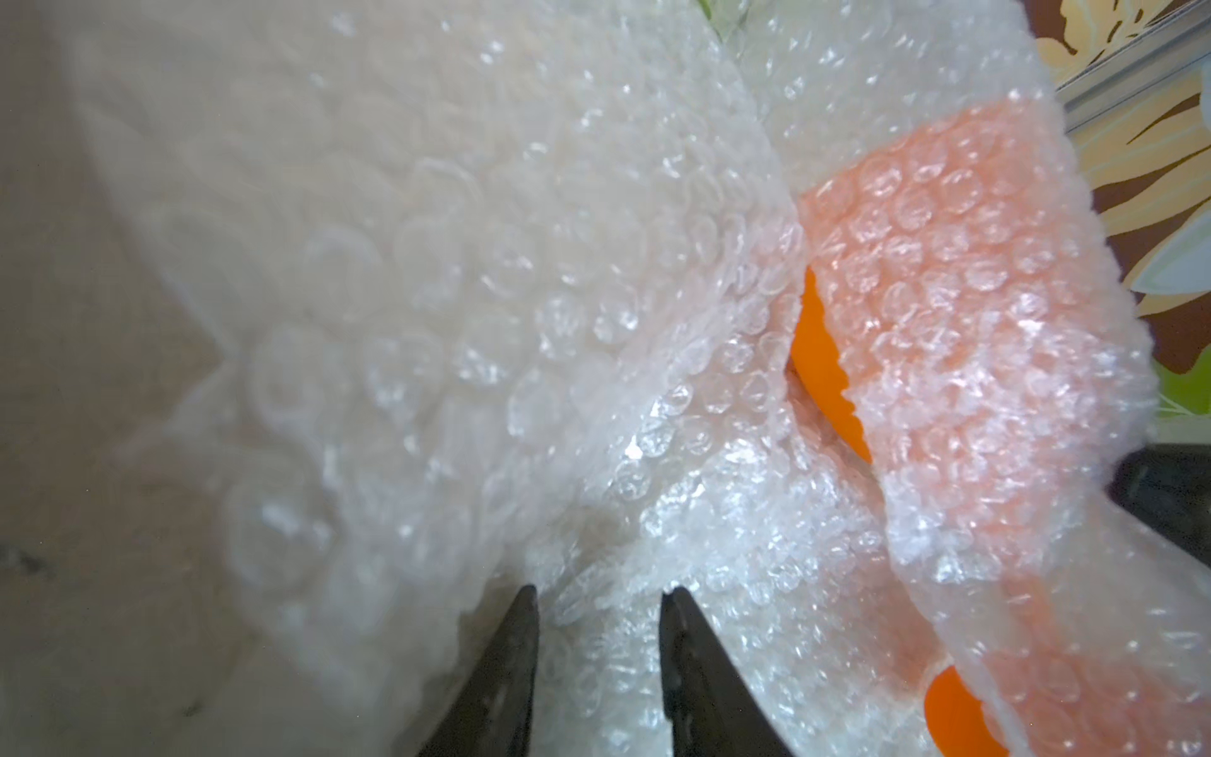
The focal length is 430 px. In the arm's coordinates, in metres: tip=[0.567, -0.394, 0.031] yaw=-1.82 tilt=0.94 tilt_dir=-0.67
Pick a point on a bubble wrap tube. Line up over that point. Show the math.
Bubble wrap tube: pixel (994, 345)
Going straight down, the gripper lands at: (582, 608)
Error right in the picture ≈ 0.086 m
Error up in the picture ≈ 0.058 m
Picture right, in the arm's axes = (cos(yaw), sin(yaw)) = (cos(-1.82), sin(-1.82)) = (-0.247, -0.969)
Picture up, in the arm's axes = (-sin(yaw), cos(yaw)) = (0.969, -0.247)
Move = error right * picture right + error up * picture up = 0.086 * (-0.247, -0.969) + 0.058 * (0.969, -0.247) = (0.035, -0.098) m
Target = tip + move = (0.567, -0.394) + (0.035, -0.098) = (0.602, -0.492) m
Distance to move = sqrt(0.035^2 + (-0.098)^2) = 0.104 m
Already lined up (within 0.02 m)? 0.104 >= 0.02, so no
